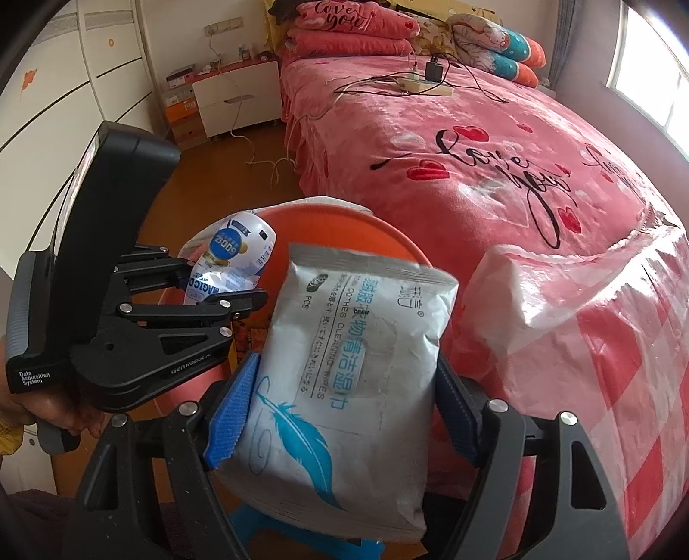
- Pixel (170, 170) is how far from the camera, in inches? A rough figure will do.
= 3
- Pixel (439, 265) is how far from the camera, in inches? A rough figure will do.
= 10
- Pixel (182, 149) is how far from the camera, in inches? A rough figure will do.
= 52
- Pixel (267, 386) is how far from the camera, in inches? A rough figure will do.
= 4
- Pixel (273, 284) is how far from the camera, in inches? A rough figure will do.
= 11
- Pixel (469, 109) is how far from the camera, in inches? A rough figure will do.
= 21
